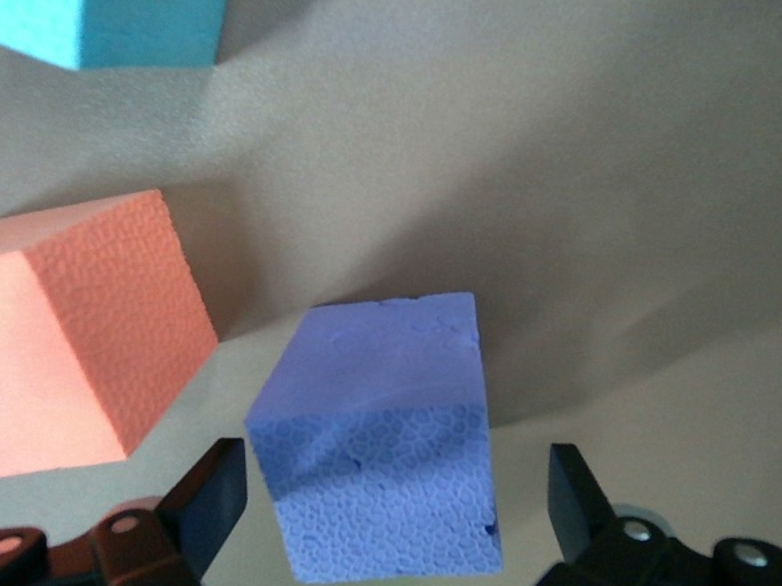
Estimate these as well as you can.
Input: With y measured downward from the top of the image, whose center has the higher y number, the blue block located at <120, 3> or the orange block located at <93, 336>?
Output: the orange block
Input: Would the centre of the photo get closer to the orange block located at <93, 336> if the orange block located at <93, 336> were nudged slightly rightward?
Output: yes
